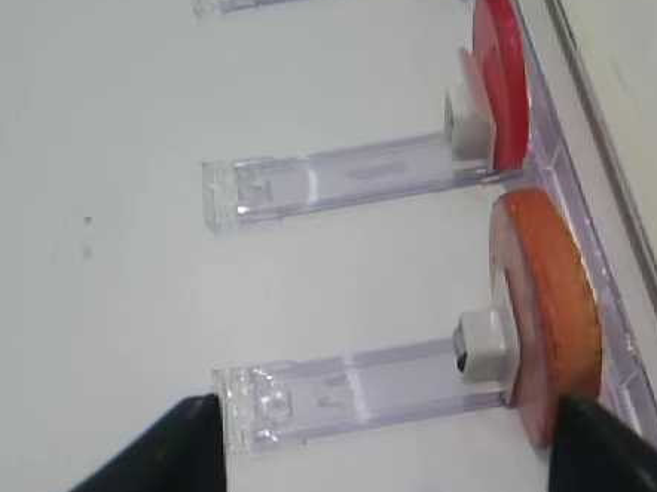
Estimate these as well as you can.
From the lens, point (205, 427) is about 10.8 centimetres away.
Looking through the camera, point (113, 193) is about 39.1 centimetres away.
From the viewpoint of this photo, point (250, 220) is 37.2 centimetres away.
